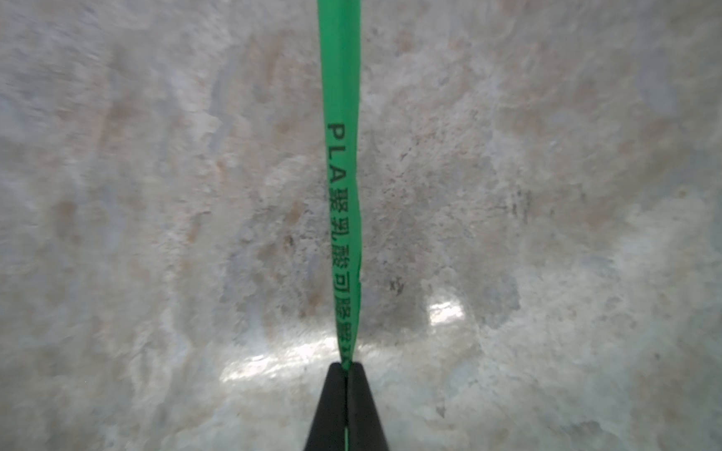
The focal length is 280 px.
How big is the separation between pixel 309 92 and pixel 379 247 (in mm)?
57

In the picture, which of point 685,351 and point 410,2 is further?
point 685,351

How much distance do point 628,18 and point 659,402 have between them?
0.13m

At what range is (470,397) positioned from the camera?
0.382 ft

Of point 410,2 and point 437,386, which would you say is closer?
point 410,2

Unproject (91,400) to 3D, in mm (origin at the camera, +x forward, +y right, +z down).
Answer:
(122, -120, 73)

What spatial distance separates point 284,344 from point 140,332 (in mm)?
61

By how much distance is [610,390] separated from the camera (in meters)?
0.11

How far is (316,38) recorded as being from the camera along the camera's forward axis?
0.09 meters

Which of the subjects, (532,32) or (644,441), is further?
(644,441)

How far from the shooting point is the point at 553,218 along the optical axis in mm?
101

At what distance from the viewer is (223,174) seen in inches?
3.96

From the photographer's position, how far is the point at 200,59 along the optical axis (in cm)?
9.3

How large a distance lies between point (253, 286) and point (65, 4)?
11.1 centimetres

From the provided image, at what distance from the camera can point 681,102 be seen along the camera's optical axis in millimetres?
92

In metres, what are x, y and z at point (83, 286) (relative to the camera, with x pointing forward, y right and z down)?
(0.111, -0.114, 0.023)

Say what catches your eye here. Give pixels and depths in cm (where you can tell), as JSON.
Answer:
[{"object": "green straw", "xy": [339, 98]}, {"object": "table", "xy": [144, 185], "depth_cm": 10.2}]

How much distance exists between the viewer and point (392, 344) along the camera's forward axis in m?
0.11
